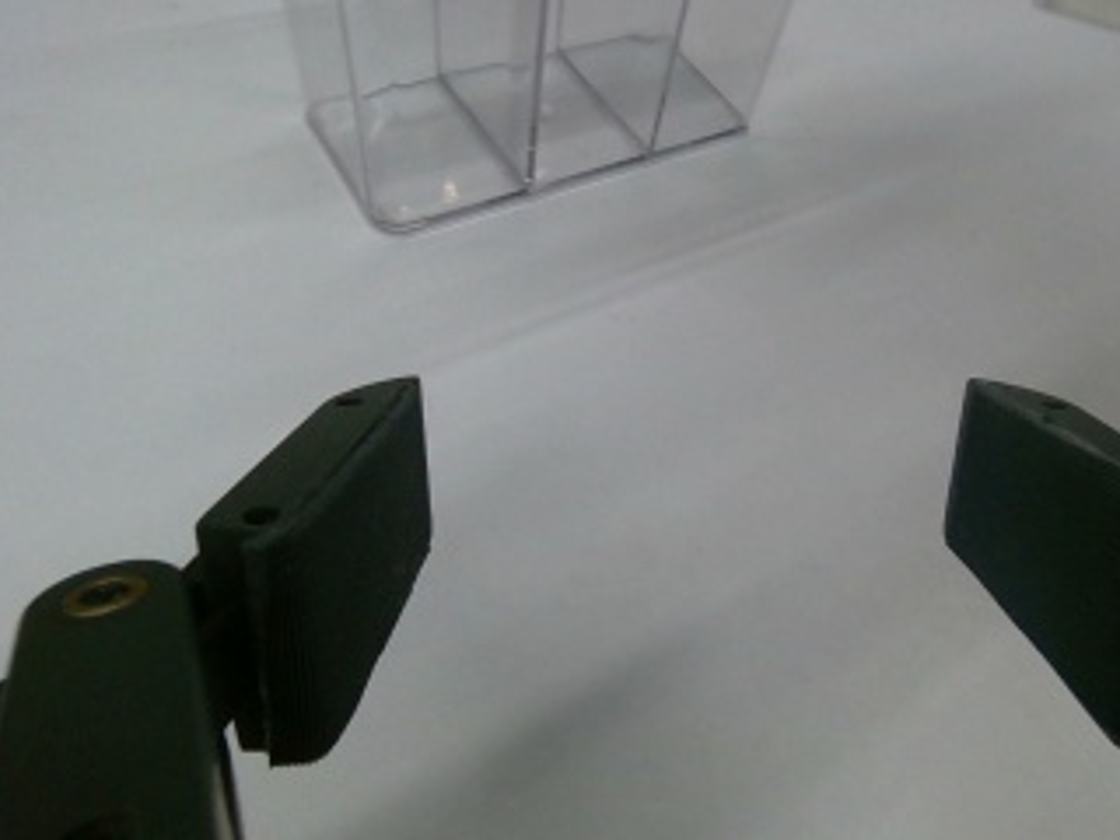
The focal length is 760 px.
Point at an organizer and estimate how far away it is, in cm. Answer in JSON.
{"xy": [484, 99], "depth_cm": 18.0}
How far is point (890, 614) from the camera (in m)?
0.164
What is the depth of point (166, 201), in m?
0.191
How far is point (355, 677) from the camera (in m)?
0.085
